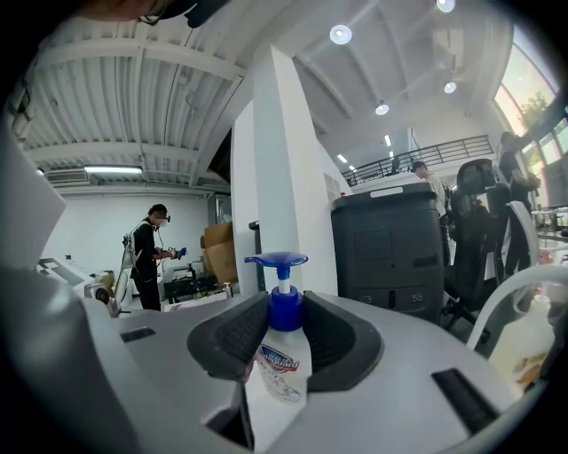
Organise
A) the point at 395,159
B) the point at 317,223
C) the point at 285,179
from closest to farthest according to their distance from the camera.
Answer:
the point at 285,179, the point at 317,223, the point at 395,159

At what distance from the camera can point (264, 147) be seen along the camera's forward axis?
0.519 meters

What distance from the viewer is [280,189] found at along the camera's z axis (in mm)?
458

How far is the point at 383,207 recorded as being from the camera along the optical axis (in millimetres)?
480

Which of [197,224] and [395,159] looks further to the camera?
[395,159]

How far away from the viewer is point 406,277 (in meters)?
0.423

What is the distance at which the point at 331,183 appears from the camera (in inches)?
90.92

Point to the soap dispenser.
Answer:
(285, 355)

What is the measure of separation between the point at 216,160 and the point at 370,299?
3.004 m

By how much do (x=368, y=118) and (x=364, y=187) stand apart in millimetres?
2834

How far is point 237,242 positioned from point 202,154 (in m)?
1.790

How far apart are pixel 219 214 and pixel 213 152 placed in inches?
41.76

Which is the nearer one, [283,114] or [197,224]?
[283,114]

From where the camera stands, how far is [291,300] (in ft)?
0.320

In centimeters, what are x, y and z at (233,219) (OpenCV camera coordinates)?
(-51.0, -6.5, 129.9)

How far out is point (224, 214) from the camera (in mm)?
2041

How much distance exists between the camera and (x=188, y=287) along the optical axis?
103.1 cm

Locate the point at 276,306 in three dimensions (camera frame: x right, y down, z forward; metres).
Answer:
(-0.006, 0.064, 0.096)
